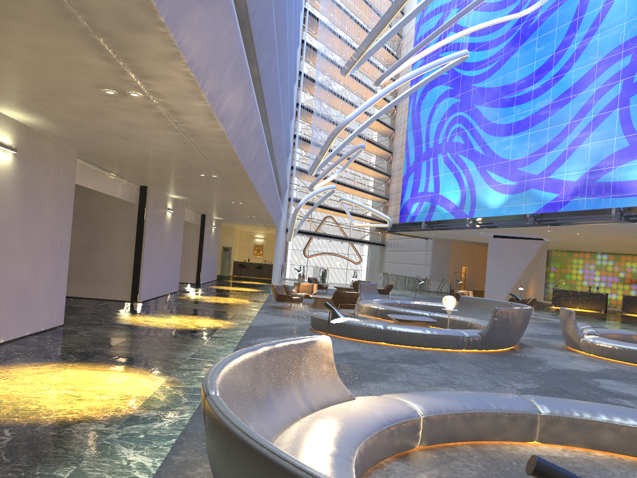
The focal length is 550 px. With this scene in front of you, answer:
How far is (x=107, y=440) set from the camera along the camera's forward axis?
15.7 feet

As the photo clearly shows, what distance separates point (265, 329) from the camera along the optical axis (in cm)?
1259

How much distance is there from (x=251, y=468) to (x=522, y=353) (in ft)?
36.9

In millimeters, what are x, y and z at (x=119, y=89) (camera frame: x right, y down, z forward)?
(-2280, -1925, 6323)

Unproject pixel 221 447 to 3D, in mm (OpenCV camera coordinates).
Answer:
(-424, 827, 2402)

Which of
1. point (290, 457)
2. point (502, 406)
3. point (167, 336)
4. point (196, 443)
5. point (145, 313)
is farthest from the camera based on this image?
point (145, 313)

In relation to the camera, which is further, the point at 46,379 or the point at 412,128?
the point at 412,128

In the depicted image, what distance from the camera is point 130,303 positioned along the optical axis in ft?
52.0

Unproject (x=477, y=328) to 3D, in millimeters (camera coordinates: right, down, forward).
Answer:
(4178, 1851, 14492)

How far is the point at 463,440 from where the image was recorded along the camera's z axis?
5364 mm

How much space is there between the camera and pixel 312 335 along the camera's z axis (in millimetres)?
12317

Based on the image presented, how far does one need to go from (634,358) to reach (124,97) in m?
11.1

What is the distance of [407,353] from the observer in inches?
425

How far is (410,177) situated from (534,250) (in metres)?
11.7

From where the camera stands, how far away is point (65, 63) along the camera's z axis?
218 inches

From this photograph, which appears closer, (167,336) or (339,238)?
(167,336)

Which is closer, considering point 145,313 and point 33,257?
point 33,257

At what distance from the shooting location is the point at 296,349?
480 cm

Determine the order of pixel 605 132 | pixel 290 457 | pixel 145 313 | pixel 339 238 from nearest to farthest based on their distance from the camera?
pixel 290 457 → pixel 145 313 → pixel 605 132 → pixel 339 238

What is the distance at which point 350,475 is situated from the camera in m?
3.45

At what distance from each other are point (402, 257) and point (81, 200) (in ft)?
137

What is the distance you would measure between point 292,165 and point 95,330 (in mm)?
35488

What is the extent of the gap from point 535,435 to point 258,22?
29.1ft
